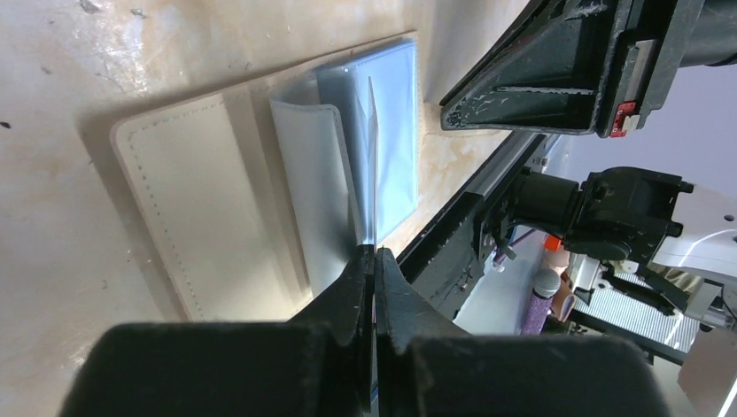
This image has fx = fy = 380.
I'm trying to figure out if the point at (18, 187) or the point at (534, 154) is closer to the camera. Which?

the point at (18, 187)

Quick check: how far is the point at (314, 182) from the point at (283, 211)? (Unit: inches) Round it.

1 inch

Can you estimate how far the point at (431, 300) is from the point at (18, 187)? (Unit: inches) Round it.

12 inches

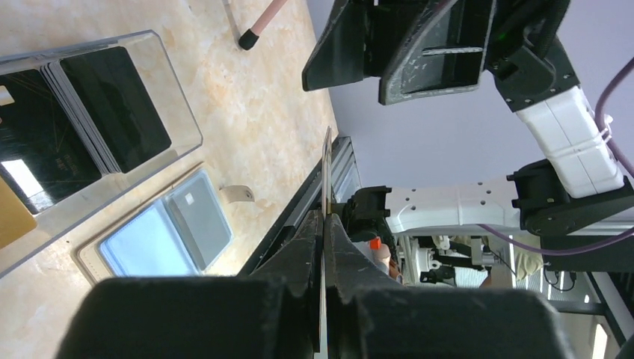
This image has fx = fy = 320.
I'm trying to figure out if the point at (64, 223) or the point at (284, 188) is closer to the camera. Which?

the point at (64, 223)

Quick check: how far is the point at (152, 149) from the point at (317, 67)? (Unit: inches) Round it.

6 inches

Can you estimate how far the point at (64, 223) is from the point at (371, 128)? (Unit: inches) Round it.

27 inches

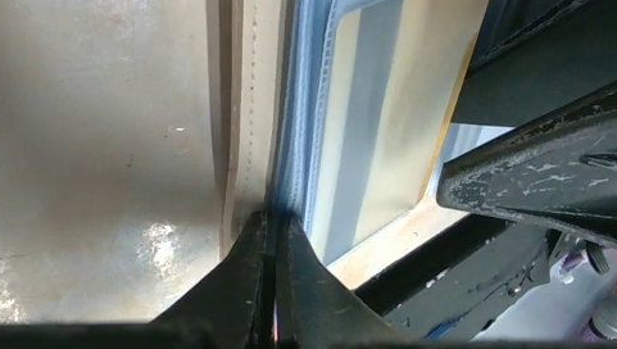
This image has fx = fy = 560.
I'm trying to figure out if the point at (408, 245) or the point at (293, 17) is closer to the camera. Which?

the point at (293, 17)

Quick check: how far is the point at (408, 245) from the point at (293, 17)? (Unit: inches) Round it.

6 inches

Can you estimate how far the point at (282, 8) is from the point at (99, 281)? (Unit: inches) Round it.

3 inches

